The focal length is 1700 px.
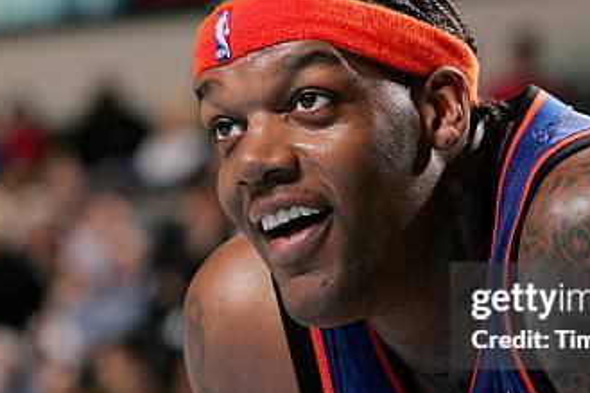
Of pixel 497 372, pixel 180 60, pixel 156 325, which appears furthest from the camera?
pixel 180 60

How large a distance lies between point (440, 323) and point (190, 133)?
667 cm

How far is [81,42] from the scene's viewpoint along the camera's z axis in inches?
454

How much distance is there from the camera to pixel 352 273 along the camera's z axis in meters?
2.35

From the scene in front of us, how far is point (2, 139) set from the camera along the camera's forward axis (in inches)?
414

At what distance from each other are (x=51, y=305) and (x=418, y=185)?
244 inches

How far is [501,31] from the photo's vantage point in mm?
9754

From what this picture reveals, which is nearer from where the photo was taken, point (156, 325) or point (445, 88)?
point (445, 88)

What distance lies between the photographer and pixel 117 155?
10071 mm

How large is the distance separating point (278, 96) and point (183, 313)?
24.8 inches

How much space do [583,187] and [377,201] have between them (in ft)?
1.16

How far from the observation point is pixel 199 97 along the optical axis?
2447mm

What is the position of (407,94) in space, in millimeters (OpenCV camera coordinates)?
(158, -143, 2386)

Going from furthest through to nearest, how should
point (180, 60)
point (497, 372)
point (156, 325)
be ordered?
point (180, 60), point (156, 325), point (497, 372)

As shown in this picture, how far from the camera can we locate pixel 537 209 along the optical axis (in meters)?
2.14

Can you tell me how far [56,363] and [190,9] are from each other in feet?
12.7

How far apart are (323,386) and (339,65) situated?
548 millimetres

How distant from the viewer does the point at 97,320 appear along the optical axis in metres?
7.95

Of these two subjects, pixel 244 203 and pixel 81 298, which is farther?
pixel 81 298

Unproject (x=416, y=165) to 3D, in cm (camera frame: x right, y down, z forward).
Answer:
(17, -4, 238)

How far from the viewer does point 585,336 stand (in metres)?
2.06

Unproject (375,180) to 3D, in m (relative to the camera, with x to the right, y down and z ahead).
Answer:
(0.11, -0.02, 2.33)
